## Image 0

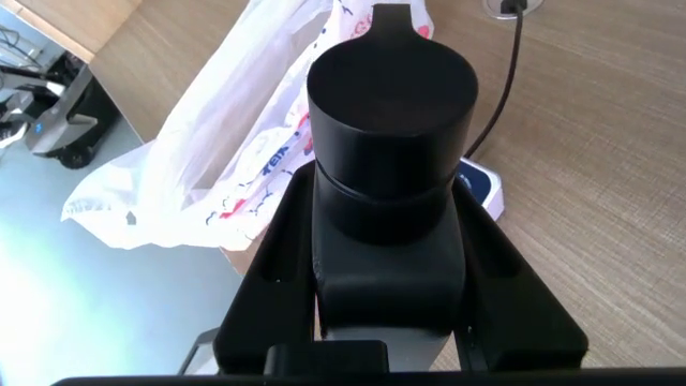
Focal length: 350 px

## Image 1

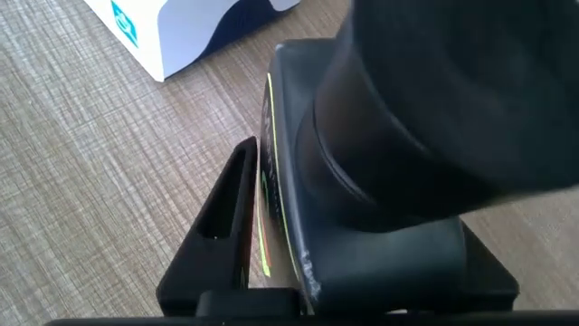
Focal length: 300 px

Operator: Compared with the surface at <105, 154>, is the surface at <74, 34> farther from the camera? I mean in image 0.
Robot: No
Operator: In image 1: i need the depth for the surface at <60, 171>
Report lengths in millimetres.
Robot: About 138 millimetres
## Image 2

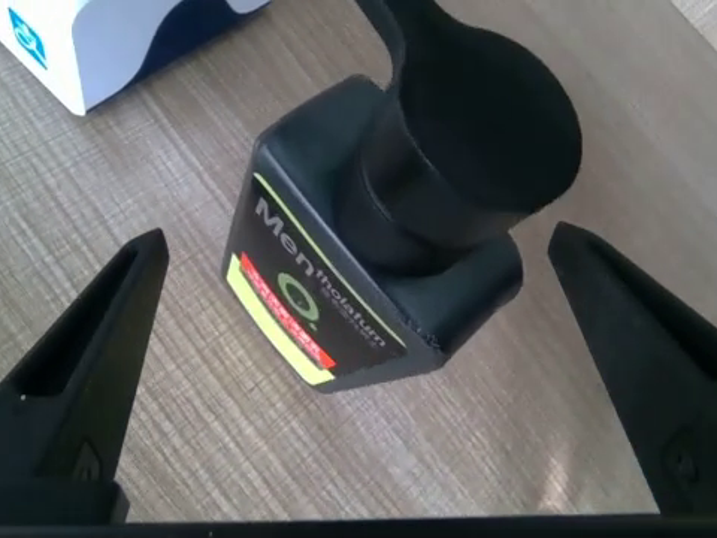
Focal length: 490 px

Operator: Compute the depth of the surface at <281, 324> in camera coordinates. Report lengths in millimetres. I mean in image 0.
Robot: About 71 millimetres
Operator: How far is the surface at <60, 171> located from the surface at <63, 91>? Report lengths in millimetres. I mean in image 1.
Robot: About 42 millimetres
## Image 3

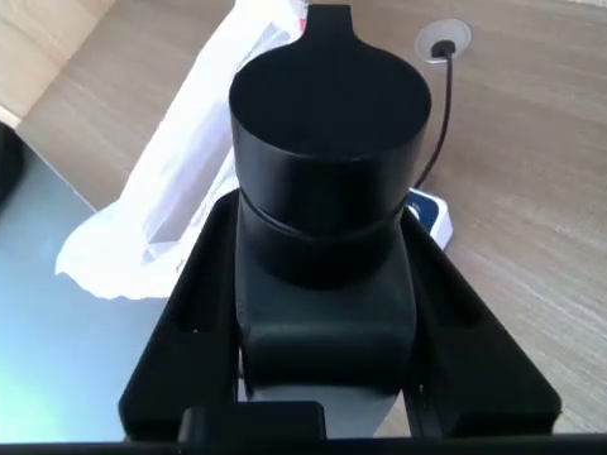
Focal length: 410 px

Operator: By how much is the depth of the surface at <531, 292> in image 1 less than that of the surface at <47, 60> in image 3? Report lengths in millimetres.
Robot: 492 millimetres
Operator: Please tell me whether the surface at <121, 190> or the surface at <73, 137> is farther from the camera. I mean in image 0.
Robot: The surface at <73, 137>
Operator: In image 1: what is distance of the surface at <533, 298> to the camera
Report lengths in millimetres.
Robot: About 186 millimetres
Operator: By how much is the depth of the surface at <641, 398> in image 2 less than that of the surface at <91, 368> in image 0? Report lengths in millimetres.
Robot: 1194 millimetres
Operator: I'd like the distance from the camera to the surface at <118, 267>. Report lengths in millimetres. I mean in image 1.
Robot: About 133 millimetres
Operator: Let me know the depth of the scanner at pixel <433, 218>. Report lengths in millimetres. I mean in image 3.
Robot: About 354 millimetres
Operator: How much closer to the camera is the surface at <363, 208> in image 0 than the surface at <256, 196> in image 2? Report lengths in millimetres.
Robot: 36 millimetres
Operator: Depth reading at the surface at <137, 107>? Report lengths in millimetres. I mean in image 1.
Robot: About 155 millimetres
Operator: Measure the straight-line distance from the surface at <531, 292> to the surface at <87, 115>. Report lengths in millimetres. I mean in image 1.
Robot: About 279 millimetres
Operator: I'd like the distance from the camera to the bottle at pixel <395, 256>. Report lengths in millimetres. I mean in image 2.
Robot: About 94 millimetres
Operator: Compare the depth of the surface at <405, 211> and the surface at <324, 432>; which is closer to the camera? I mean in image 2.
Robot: The surface at <405, 211>
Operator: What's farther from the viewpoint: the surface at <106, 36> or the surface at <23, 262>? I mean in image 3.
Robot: The surface at <23, 262>
